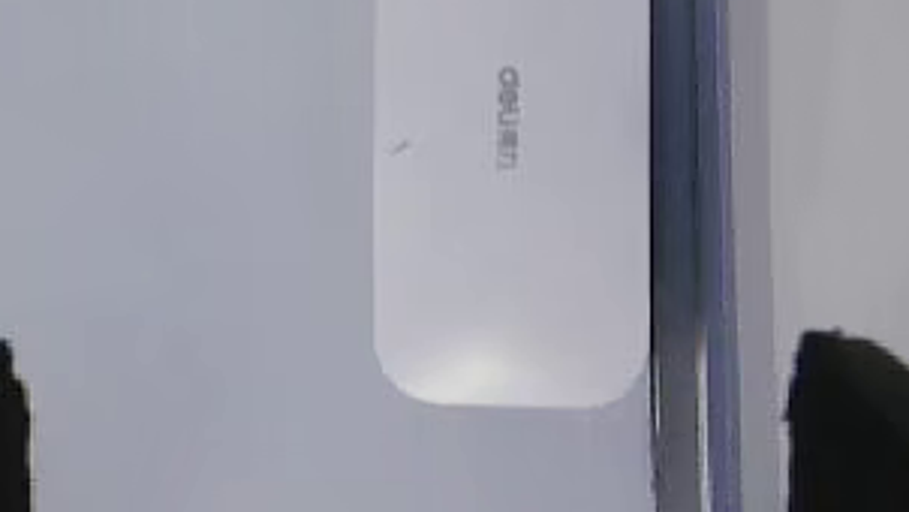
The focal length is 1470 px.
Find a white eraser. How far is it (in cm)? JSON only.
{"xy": [510, 28], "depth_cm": 36.2}
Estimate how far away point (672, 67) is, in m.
0.359
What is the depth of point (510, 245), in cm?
35.9
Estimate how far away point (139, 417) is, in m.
0.373
